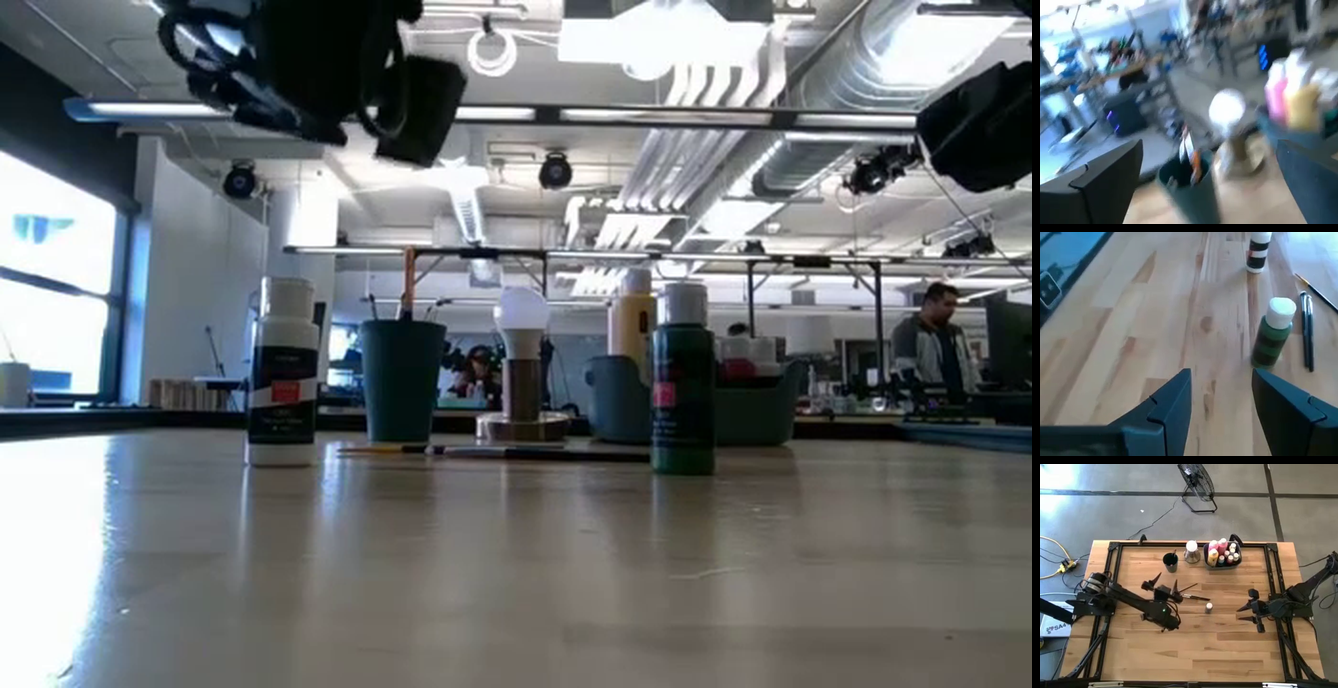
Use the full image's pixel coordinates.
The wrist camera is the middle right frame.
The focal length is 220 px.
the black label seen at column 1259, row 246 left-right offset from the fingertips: right 8 cm
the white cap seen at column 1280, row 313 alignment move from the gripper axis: right 6 cm; up 0 cm
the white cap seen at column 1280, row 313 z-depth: 21 cm
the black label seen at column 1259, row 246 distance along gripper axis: 31 cm
